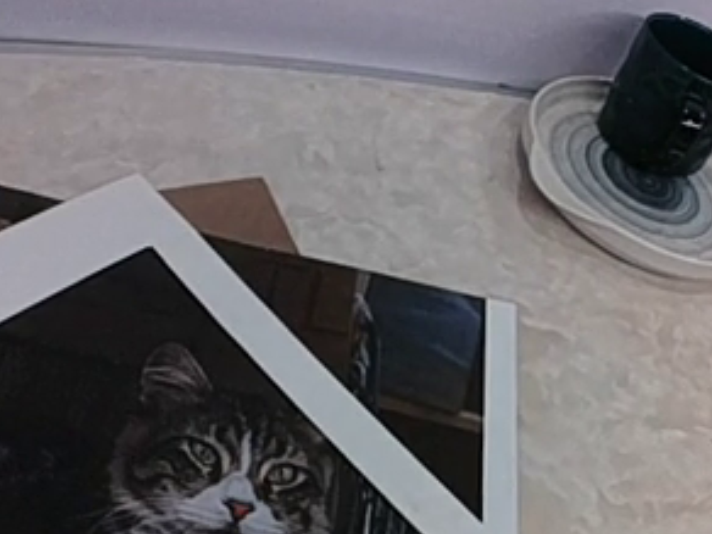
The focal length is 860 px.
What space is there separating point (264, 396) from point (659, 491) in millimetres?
198

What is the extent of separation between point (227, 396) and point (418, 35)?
0.327 meters

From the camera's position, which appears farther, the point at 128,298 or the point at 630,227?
the point at 630,227

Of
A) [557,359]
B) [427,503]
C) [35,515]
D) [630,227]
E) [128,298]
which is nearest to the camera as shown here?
[35,515]

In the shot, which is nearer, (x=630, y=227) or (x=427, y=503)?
(x=427, y=503)

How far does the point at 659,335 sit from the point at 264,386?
0.234 m

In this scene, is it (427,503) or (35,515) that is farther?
(427,503)

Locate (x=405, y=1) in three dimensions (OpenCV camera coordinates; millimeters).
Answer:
(30, -183, 577)

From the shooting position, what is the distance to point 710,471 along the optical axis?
412 mm

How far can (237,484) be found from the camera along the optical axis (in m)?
0.348

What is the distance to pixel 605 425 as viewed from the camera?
0.418 metres

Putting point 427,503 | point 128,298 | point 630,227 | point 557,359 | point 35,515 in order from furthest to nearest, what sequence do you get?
1. point 630,227
2. point 557,359
3. point 128,298
4. point 427,503
5. point 35,515

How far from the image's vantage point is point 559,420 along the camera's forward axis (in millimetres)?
413

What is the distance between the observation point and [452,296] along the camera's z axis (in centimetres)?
44.6

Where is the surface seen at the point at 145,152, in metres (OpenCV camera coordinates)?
(-0.120, -0.066, 0.477)

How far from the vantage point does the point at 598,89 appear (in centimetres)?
59.7

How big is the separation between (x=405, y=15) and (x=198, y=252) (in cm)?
25.4

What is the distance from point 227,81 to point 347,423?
25.8 cm

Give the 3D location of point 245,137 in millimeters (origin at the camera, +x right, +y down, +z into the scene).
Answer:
(-66, -76, 504)

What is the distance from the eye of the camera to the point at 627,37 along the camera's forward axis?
61.8 centimetres

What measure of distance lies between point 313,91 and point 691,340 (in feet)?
0.925

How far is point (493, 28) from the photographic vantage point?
600 mm

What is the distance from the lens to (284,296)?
16.63 inches
